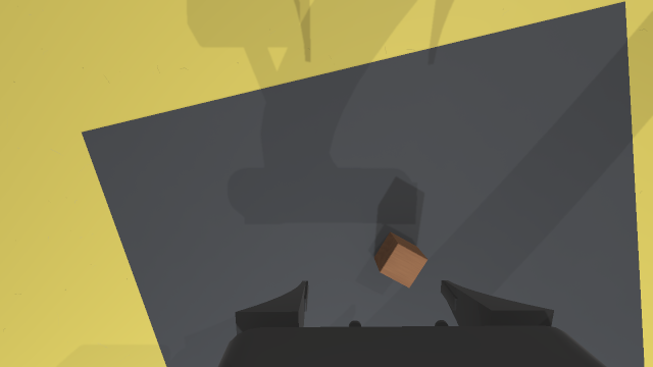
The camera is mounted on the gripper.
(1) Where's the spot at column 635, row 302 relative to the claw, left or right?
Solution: Should be right.
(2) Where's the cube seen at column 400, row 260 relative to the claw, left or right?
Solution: Should be right.
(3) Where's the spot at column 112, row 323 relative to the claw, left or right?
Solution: Should be left.
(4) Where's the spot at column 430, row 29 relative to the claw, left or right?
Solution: Should be right.
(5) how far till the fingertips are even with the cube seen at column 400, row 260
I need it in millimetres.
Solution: That'd be 47 mm.
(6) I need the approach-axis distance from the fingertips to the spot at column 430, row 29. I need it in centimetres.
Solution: 8.0 cm ahead.
